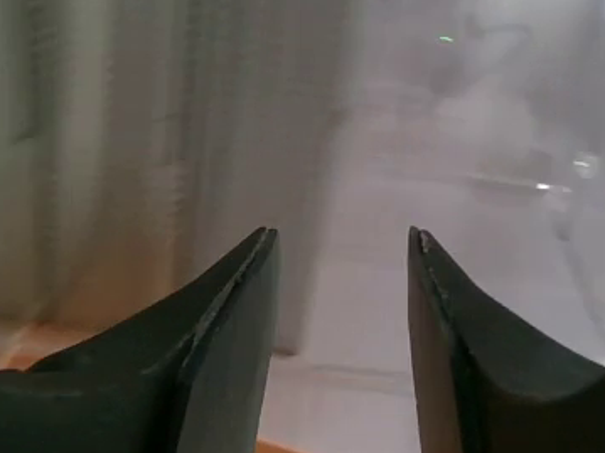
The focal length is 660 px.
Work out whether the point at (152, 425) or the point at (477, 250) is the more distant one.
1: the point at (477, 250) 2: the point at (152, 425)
1
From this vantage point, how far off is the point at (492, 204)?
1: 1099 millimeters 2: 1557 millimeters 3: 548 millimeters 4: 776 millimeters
3
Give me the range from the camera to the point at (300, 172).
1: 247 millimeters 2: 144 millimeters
1
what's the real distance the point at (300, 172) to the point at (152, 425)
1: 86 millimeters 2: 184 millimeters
2
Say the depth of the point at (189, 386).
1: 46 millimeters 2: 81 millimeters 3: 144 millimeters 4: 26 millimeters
2
